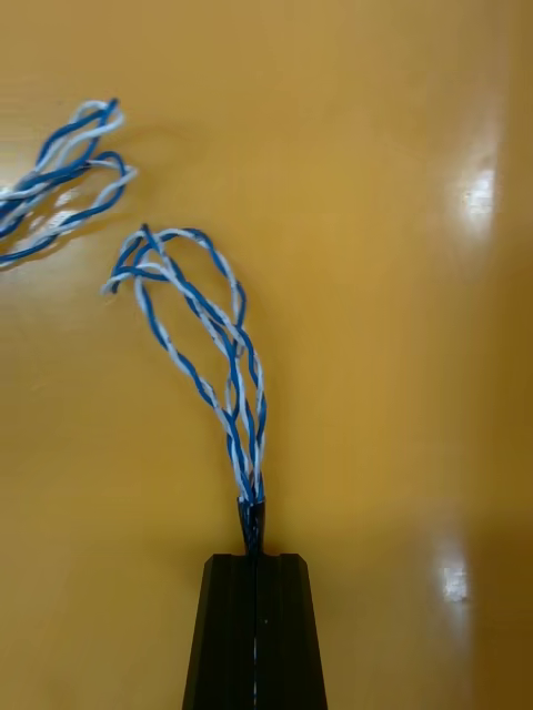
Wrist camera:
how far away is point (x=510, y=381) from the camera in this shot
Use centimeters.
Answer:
Depth: 9.7 cm.
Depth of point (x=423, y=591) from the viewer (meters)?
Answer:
Roughly 0.109 m from the viewpoint.
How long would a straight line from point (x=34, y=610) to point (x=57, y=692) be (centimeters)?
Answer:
2.7 cm or so.
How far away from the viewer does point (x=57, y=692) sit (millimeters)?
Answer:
Depth: 119 mm.
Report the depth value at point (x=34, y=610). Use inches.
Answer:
Point (x=34, y=610) sits about 4.5 in away.
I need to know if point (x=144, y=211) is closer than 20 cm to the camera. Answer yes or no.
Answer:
Yes
